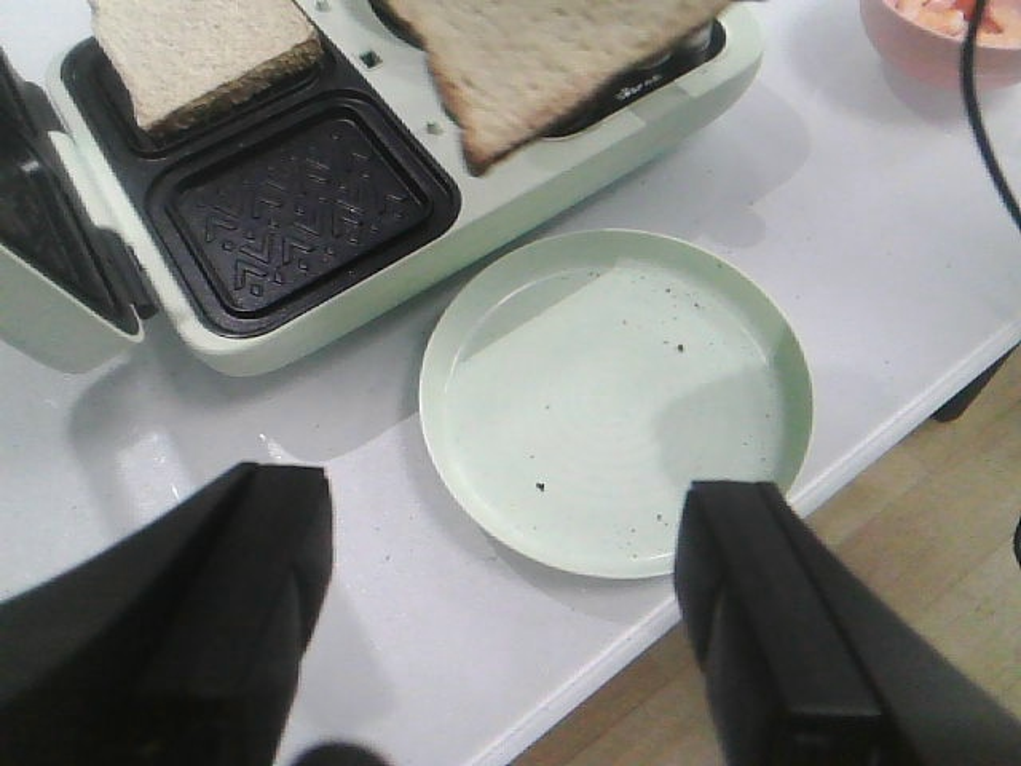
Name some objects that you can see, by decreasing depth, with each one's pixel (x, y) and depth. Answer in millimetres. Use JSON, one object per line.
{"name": "pink bowl", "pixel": [930, 56], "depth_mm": 440}
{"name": "bread slice", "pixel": [182, 64], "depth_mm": 418}
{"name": "white sandwich maker", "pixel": [268, 232], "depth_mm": 388}
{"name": "light green plate", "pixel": [573, 393], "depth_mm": 388}
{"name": "bread slice", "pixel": [506, 71], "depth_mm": 214}

